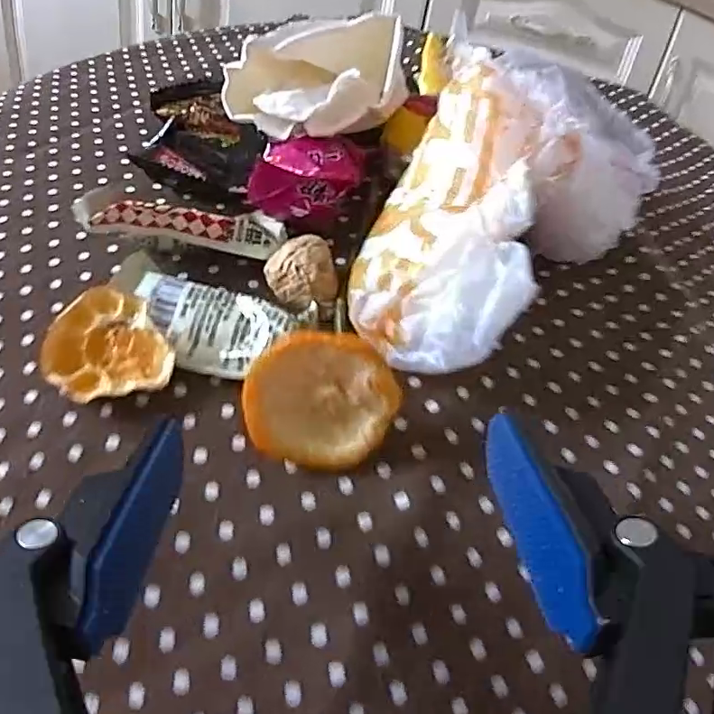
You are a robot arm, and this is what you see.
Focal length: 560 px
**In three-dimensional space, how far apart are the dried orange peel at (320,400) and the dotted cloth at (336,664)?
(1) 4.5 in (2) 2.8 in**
(2)

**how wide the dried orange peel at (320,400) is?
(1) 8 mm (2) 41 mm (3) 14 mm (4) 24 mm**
(2)

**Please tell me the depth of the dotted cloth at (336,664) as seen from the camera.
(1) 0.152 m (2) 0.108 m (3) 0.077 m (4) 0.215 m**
(2)

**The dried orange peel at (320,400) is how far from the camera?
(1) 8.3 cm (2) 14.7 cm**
(2)

